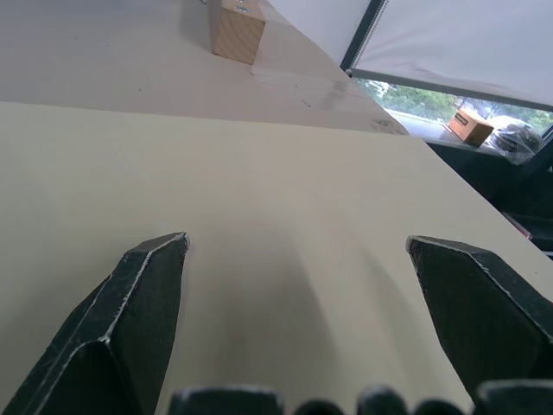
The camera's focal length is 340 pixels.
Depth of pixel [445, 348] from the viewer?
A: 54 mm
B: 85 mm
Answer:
B
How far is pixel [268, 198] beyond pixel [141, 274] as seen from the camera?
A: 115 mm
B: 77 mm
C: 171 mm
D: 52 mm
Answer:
B
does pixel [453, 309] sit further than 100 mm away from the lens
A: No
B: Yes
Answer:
A
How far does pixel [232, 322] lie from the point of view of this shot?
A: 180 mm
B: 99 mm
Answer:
B
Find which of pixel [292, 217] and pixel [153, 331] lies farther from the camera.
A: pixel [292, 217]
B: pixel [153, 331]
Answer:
A
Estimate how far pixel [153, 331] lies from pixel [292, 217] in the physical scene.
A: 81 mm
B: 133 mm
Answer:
A
